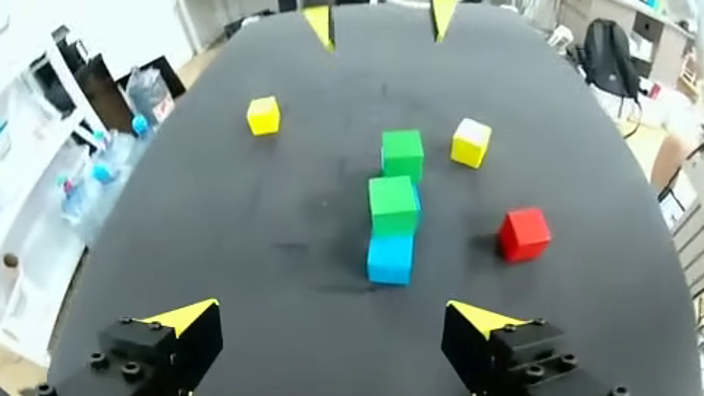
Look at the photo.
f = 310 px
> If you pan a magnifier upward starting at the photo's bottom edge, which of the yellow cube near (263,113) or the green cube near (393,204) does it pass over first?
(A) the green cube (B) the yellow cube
(A)
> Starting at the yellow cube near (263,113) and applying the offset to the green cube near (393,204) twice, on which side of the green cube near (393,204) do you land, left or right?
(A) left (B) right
(B)
